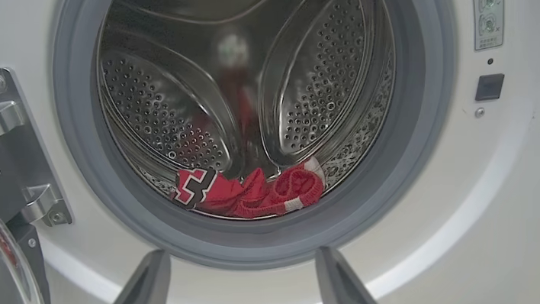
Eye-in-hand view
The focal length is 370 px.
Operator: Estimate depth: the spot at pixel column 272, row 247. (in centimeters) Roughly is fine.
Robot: roughly 35 cm
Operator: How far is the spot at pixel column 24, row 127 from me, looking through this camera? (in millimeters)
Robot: roughly 262 mm
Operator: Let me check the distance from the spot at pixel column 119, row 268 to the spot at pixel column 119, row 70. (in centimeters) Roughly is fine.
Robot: roughly 18 cm
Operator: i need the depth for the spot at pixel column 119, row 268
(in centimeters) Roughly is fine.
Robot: roughly 34 cm
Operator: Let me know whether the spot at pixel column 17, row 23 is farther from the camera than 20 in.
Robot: no
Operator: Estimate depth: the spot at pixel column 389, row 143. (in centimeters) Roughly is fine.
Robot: roughly 37 cm
